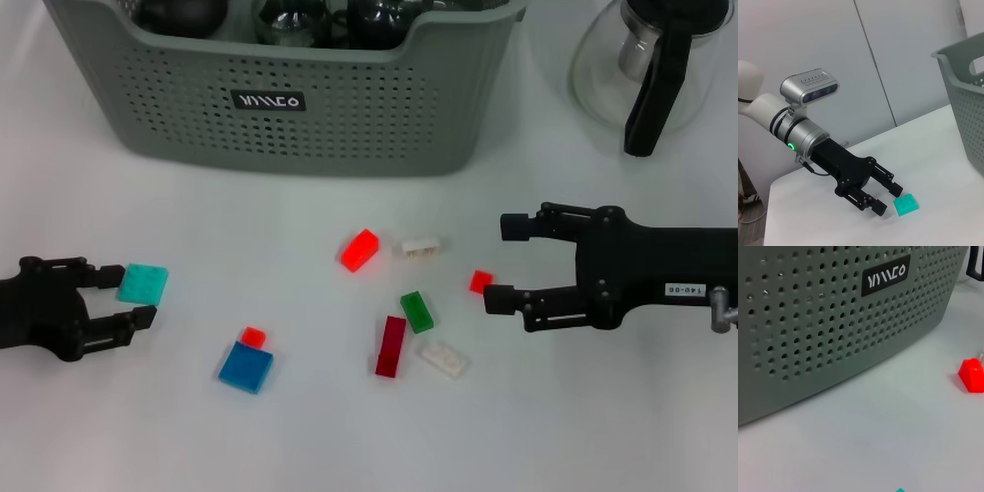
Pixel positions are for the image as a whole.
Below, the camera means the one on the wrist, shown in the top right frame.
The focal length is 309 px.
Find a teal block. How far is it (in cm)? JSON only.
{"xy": [906, 205], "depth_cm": 47.2}
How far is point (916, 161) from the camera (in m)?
0.611
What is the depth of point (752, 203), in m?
2.706
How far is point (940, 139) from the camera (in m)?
0.668
